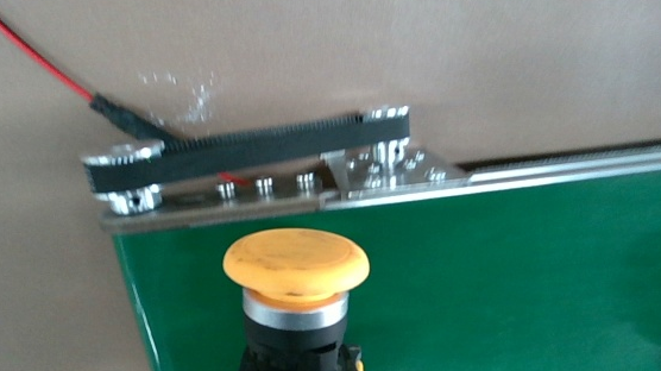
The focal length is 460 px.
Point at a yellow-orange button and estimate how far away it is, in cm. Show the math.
Location: (296, 265)
Endpoints: (224, 266), (369, 266)
Size in pixels = 369 − 224 = 145 px
Actual size ≈ 3.8 cm
Distance from the camera = focal length × actual size / size in pixels = 460 × 3.8 / 145 = 12.1 cm
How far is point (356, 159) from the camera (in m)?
0.19
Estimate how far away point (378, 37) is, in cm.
20.9
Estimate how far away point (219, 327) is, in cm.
18.0
